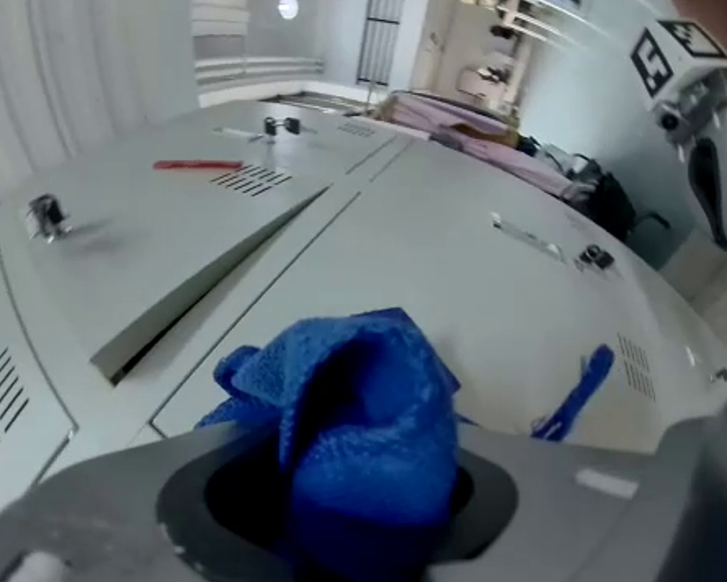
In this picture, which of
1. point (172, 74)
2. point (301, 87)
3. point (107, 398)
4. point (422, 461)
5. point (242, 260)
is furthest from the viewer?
point (301, 87)

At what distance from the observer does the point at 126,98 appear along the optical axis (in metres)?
0.644

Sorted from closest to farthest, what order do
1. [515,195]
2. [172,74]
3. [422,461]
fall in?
[422,461]
[515,195]
[172,74]

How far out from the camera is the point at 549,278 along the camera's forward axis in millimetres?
230

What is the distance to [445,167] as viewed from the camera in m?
0.360

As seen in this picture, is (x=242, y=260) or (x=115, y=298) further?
(x=242, y=260)

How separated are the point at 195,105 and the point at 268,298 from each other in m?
1.444

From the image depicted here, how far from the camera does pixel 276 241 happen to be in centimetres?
17.3

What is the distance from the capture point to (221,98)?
234.9 cm

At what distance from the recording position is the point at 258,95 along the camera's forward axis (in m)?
2.806

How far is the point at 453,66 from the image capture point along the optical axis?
3.142 m

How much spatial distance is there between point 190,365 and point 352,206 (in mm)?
187

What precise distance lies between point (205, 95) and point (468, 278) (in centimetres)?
367.7

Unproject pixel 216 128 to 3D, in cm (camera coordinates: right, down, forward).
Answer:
(-23.7, -27.4, 31.8)

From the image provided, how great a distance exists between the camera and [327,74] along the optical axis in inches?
133.13

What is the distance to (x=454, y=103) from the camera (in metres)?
1.029

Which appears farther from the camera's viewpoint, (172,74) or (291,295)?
(172,74)

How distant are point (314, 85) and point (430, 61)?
1.965 m

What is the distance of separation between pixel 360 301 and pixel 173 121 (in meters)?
0.515

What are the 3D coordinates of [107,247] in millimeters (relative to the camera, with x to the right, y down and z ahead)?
(-171, -29, 112)

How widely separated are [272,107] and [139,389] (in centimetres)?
61.0

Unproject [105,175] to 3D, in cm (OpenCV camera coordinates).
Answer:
(-28.6, -13.1, 17.1)

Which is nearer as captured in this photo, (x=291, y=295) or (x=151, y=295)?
(x=151, y=295)
